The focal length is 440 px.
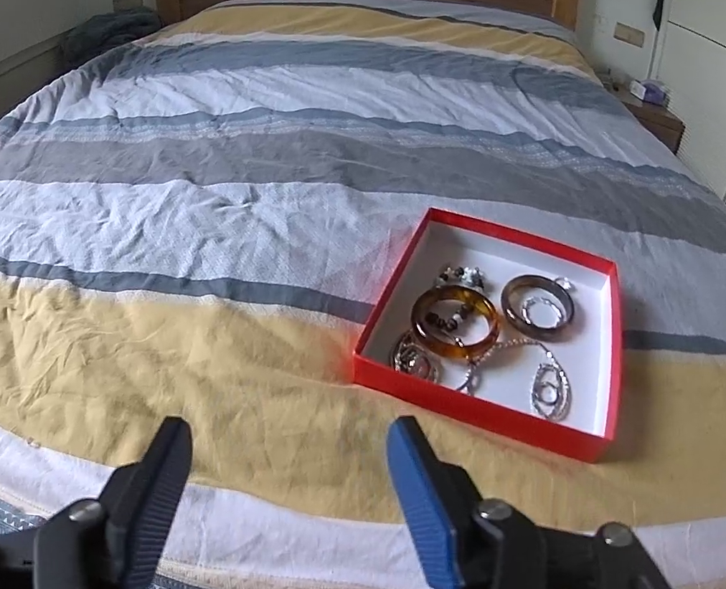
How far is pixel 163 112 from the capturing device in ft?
2.379

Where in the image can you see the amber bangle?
(456, 322)

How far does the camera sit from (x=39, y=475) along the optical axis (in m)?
0.233

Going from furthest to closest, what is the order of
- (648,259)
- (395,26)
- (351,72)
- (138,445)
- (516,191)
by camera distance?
(395,26), (351,72), (516,191), (648,259), (138,445)

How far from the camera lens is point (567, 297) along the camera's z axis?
39.8 cm

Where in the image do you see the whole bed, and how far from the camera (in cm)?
(225, 172), 54.2 cm

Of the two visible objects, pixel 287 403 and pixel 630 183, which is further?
pixel 630 183

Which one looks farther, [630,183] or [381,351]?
[630,183]

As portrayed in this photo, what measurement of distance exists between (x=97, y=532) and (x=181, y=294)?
13.40 inches

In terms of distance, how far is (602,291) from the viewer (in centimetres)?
41.0

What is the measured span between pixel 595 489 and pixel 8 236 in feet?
2.218

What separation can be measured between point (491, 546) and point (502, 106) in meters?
0.904

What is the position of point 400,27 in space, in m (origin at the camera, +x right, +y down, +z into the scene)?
(0.158, -0.886, 1.277)

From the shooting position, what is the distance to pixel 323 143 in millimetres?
605

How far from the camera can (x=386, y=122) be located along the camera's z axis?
2.267ft

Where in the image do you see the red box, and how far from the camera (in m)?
(483, 410), 0.290 m

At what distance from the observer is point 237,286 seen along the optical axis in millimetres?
386

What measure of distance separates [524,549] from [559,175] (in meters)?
0.637

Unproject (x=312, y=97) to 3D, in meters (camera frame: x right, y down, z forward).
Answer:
(-0.084, -0.371, 0.765)

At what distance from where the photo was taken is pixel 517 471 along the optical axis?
274 millimetres
